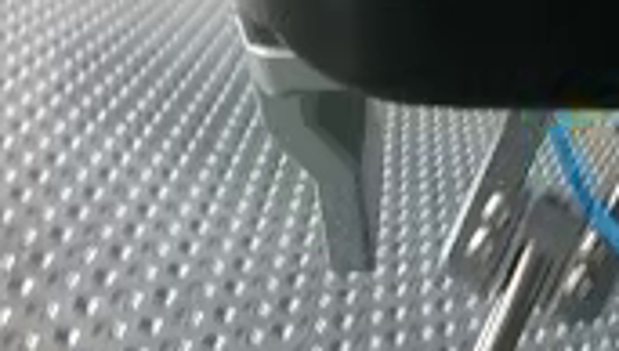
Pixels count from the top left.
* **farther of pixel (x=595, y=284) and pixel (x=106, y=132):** pixel (x=106, y=132)
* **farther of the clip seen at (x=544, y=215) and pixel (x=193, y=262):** pixel (x=193, y=262)
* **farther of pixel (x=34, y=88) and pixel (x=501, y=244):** pixel (x=34, y=88)
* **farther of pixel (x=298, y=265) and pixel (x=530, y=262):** pixel (x=298, y=265)
